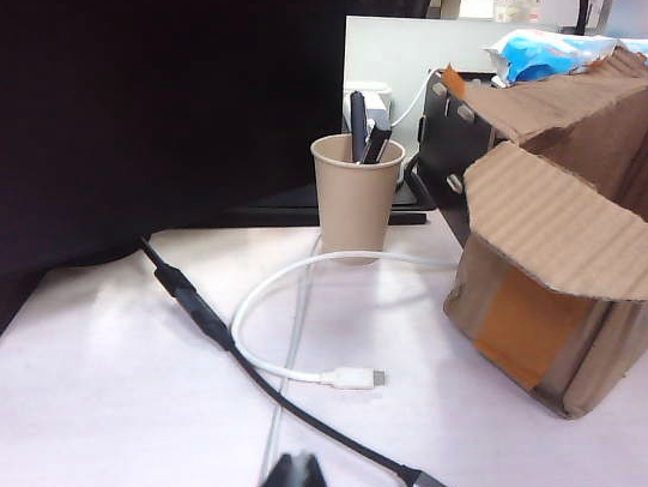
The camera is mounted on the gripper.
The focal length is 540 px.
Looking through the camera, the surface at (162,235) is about 49.3 cm away.
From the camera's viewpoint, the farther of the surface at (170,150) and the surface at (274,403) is the surface at (170,150).
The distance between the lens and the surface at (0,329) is 37.1 cm.
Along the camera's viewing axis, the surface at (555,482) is 26.9 cm out.
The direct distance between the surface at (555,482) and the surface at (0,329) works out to 35.1 cm.
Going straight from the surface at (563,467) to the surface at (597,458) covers 2.1 cm.
